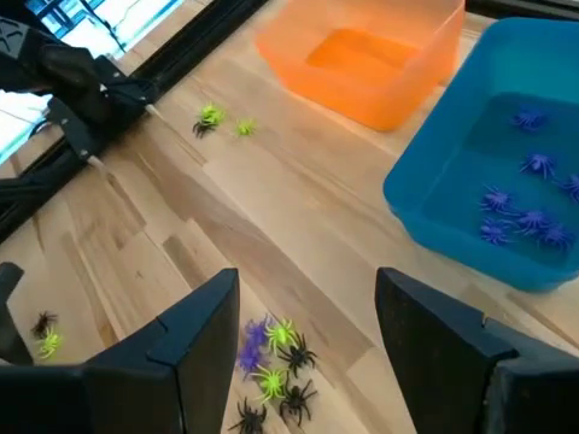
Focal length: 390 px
which farther the spot at pixel 462,273 or the spot at pixel 197,321 = The spot at pixel 462,273.
the spot at pixel 310,25 observed depth = 0.478 metres.
distance from the spot at pixel 144,263 to the spot at pixel 527,203 = 0.363 metres.
which nearer the spot at pixel 144,263 or the spot at pixel 18,210 = The spot at pixel 144,263.
